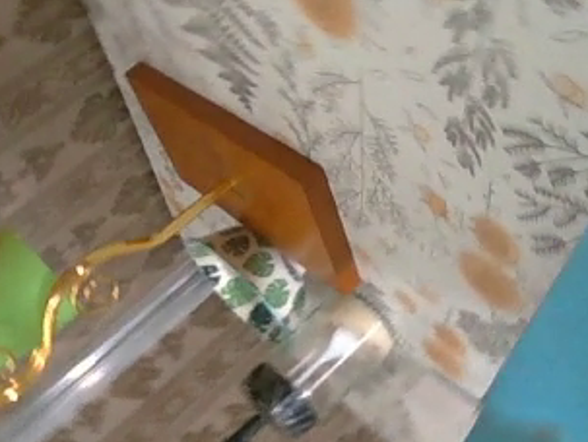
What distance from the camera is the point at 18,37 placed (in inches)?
23.89

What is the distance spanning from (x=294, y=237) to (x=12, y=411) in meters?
0.580

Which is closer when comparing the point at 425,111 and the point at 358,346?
the point at 425,111

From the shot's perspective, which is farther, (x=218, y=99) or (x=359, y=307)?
(x=359, y=307)

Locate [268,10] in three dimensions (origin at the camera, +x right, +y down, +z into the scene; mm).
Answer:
(-13, -106, 387)

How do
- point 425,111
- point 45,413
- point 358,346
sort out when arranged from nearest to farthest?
point 425,111, point 358,346, point 45,413

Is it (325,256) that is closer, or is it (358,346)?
(325,256)

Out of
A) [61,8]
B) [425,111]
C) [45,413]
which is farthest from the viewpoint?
[45,413]

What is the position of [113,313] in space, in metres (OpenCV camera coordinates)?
(-0.230, 0.118, 0.977)

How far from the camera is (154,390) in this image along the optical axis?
98.7 centimetres

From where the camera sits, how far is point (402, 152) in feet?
1.243

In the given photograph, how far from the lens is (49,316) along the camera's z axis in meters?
0.516

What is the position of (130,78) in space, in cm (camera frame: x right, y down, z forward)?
(-12.4, -10.9, 58.8)

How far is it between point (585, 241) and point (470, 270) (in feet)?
0.846

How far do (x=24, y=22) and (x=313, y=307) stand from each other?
32.2cm

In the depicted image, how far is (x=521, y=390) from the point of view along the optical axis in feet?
0.459

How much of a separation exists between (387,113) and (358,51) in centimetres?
3.5

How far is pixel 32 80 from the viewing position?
64.4 centimetres

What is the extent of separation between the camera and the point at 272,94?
0.451m

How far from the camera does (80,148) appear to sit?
2.430 feet

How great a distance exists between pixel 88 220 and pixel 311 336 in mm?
354

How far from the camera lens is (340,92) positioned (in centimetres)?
38.5

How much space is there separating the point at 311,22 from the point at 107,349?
2.375ft
